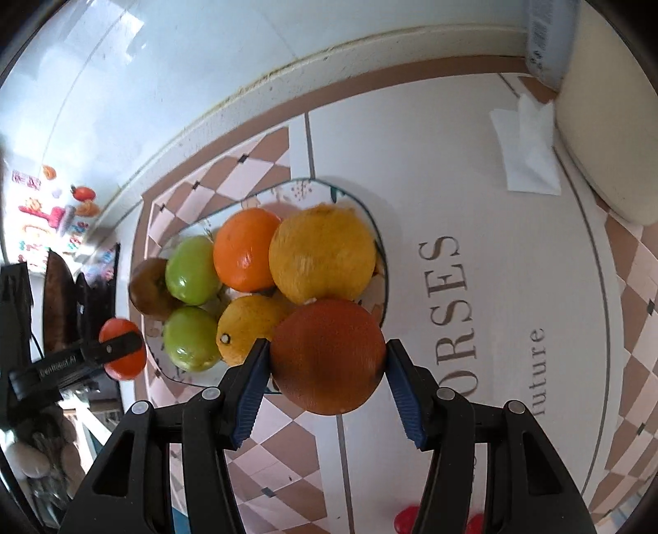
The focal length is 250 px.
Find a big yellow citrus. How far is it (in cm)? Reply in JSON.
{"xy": [323, 255], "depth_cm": 12.3}
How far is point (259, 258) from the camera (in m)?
0.16
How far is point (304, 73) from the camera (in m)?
0.21
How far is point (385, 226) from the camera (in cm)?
18.2
